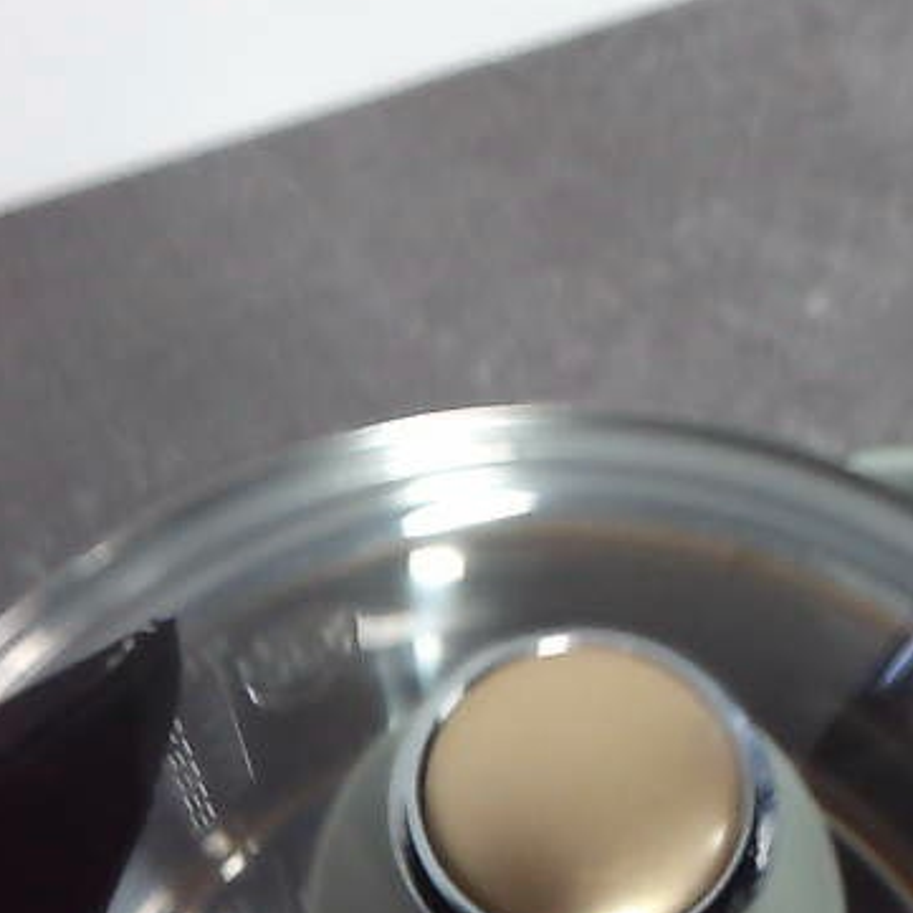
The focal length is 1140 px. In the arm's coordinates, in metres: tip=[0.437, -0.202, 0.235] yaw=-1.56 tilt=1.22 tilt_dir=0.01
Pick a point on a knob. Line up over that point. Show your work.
Knob: pixel (590, 813)
Going straight down, the gripper lands at: (580, 807)
Offset right in the image: about 0.001 m
Offset up in the image: about -0.001 m
Image right, in the arm's axes = (cos(yaw), sin(yaw)) = (cos(-1.56), sin(-1.56)) = (0.011, -1.000)
Image up, in the arm's axes = (-sin(yaw), cos(yaw)) = (1.000, 0.011)
Move = offset right * image right + offset up * image up = 0.001 * (0.011, -1.000) + (-0.001) * (1.000, 0.011) = (-0.001, -0.001) m
Target = tip + move = (0.437, -0.202) + (-0.001, -0.001) = (0.436, -0.203) m
Length of the move = sqrt((-0.001)^2 + (-0.001)^2) = 0.001 m
Lined up before moving (within 0.02 m)? 0.001 < 0.02, so yes
